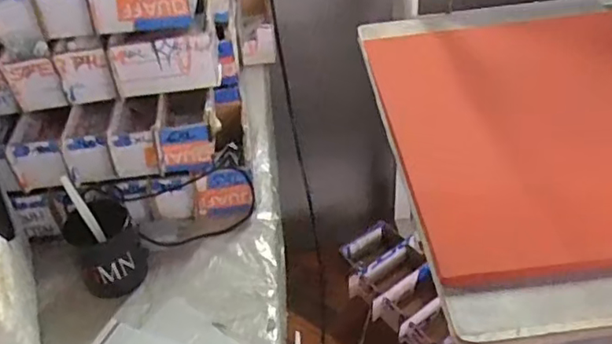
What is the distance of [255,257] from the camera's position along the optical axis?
781mm

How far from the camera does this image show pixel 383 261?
1.377 m

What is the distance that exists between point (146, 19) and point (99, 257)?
29.8 centimetres

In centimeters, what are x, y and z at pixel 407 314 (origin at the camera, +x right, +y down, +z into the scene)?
(21.6, 30.3, 125.4)

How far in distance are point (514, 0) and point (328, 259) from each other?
2.619 ft

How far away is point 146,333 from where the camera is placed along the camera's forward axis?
27.56 inches

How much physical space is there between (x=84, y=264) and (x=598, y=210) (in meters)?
0.832

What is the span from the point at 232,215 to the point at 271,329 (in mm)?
209

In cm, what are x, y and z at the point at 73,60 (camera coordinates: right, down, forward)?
(-28.5, -13.7, 72.5)

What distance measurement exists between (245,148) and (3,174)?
31.6cm

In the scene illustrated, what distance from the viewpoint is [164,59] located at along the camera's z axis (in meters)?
0.748

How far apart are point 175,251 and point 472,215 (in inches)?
21.47

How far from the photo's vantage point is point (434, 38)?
3.052ft

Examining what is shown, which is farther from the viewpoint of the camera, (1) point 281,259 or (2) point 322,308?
(2) point 322,308

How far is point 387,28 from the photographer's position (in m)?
0.943

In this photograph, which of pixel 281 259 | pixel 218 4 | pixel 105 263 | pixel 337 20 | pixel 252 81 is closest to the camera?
pixel 105 263

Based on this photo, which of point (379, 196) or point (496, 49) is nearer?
point (496, 49)

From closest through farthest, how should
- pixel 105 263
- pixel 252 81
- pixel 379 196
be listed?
1. pixel 105 263
2. pixel 252 81
3. pixel 379 196

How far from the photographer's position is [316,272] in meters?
1.607

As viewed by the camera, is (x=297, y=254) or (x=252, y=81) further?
(x=297, y=254)

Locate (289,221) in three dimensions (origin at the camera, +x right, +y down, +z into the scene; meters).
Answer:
(-0.044, 0.129, 1.527)

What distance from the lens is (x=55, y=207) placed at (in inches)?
31.34

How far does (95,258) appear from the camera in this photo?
2.333 feet
